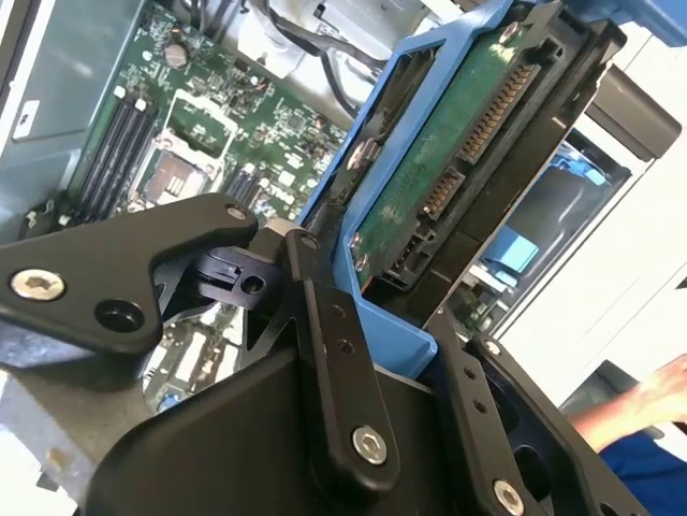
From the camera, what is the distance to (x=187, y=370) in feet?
1.496

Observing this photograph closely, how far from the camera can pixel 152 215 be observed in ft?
0.307

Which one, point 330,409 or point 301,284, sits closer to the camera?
point 330,409

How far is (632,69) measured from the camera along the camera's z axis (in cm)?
47.4

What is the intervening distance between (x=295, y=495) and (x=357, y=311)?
4.3cm

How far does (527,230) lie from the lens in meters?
0.402

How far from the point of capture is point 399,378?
100 mm

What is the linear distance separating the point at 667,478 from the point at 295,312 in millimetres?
1270

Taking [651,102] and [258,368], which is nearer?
[258,368]

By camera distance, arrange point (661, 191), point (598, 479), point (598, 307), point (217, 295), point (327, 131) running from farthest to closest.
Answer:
point (598, 307) > point (661, 191) > point (327, 131) > point (217, 295) > point (598, 479)

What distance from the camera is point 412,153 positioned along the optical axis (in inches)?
5.10

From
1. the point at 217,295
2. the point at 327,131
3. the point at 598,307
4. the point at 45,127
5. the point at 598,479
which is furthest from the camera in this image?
the point at 598,307

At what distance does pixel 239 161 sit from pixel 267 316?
36.3cm

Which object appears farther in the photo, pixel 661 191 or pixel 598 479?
pixel 661 191

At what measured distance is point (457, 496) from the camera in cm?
7.4

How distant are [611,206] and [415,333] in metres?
0.304

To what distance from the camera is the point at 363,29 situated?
1.103 ft

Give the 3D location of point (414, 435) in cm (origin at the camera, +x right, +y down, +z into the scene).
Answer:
(1.5, 3.6, 8.5)

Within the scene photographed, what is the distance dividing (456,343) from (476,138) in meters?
0.054

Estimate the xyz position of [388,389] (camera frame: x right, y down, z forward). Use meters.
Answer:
(0.010, 0.029, 0.094)

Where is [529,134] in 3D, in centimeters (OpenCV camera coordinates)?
(4.7, -3.0, 10.6)

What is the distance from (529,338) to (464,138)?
569mm

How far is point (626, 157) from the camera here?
1.047 ft
